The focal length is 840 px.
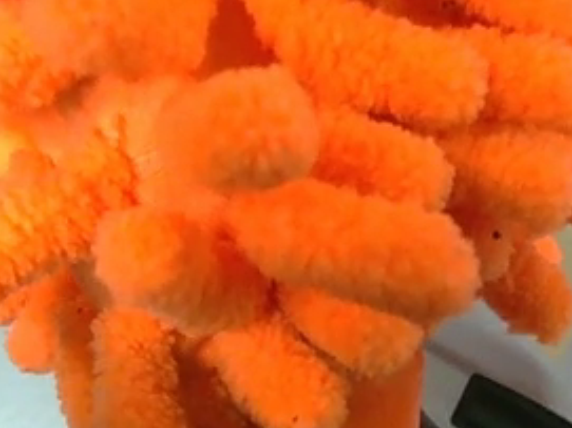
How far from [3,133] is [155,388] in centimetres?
2.7

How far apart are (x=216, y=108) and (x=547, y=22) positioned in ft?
0.10

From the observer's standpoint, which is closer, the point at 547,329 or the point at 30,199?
the point at 30,199

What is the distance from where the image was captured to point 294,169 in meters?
0.07

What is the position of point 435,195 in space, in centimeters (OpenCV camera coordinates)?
(1.3, -0.2, 7.1)

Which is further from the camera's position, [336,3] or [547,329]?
[547,329]

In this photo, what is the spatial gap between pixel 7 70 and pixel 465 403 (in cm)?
29.6

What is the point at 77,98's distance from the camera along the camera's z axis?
0.07 metres

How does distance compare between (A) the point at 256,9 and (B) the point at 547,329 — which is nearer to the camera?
(A) the point at 256,9

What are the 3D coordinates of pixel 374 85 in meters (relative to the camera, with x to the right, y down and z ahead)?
(0.007, -0.010, 0.070)

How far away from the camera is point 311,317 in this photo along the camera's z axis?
71 millimetres

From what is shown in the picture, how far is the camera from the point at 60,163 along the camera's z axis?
7.4 centimetres

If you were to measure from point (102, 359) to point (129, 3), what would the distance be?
0.106 feet

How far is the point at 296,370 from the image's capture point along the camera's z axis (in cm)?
7.2

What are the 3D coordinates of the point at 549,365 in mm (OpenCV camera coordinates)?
(131, 75, 403)

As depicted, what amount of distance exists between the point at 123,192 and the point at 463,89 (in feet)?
0.10

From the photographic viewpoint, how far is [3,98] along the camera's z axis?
71mm

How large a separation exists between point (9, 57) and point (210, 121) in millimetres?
18

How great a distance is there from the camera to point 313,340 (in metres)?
0.07

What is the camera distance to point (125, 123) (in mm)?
73

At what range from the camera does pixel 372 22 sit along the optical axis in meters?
0.07
